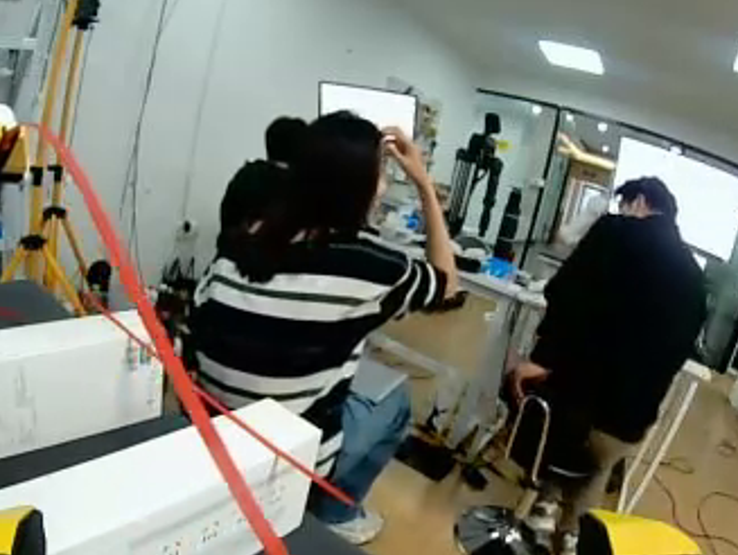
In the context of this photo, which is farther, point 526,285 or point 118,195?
point 118,195

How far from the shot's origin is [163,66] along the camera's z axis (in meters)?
2.42

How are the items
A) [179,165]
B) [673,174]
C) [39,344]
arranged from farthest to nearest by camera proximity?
[179,165], [673,174], [39,344]

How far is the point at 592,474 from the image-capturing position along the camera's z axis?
3.960ft

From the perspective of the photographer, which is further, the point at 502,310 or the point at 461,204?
the point at 461,204

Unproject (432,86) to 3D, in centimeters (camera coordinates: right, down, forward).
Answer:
(71.7, -205.9, 484.0)

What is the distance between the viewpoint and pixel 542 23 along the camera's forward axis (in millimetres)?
3512

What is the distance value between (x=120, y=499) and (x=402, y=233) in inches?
77.38

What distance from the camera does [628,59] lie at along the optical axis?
11.387 ft

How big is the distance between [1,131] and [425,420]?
212.3cm

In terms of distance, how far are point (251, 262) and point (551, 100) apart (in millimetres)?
5575

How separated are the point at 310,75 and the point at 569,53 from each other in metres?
2.48

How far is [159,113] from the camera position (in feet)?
8.20

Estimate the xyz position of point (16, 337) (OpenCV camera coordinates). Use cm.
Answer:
(-32.7, 5.1, 35.4)

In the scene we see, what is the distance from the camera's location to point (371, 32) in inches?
151.05

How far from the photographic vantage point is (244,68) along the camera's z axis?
114.69 inches

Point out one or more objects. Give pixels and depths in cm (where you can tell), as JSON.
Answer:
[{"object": "tape", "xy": [235, 483]}, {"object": "boxes", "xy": [132, 531], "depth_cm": 21.7}]

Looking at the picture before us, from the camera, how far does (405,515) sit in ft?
4.90
